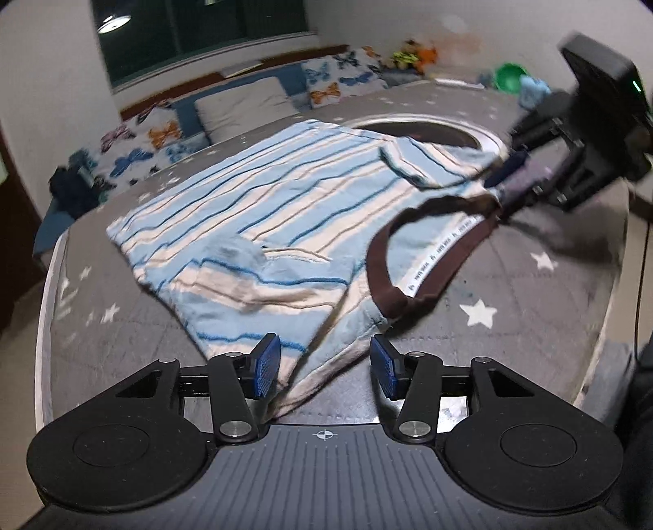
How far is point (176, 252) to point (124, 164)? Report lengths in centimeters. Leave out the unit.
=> 153.1
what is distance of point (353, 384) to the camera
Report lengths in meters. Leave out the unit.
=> 0.166
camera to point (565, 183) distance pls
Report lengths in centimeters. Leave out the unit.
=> 19.3
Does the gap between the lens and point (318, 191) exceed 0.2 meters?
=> Yes
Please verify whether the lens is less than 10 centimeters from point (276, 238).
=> No
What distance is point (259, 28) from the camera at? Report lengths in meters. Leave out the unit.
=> 2.195
